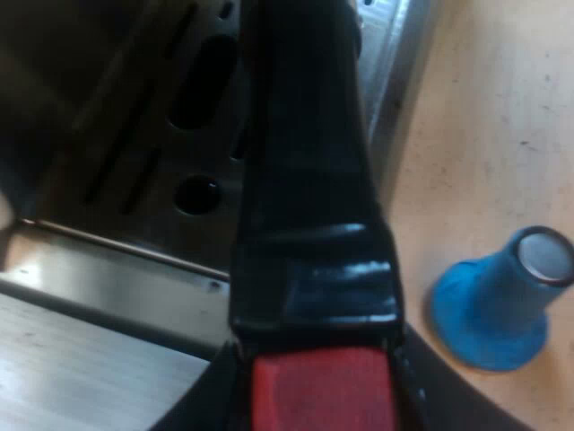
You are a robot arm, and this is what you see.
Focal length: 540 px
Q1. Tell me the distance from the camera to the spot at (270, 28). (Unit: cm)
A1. 11.2 cm.

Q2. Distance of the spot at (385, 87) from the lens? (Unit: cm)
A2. 24.1 cm.

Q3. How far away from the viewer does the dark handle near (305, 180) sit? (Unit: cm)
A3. 9.6 cm.

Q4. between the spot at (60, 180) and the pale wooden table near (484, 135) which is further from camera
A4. The pale wooden table near (484, 135).

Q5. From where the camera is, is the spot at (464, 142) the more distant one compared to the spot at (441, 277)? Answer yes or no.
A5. Yes.

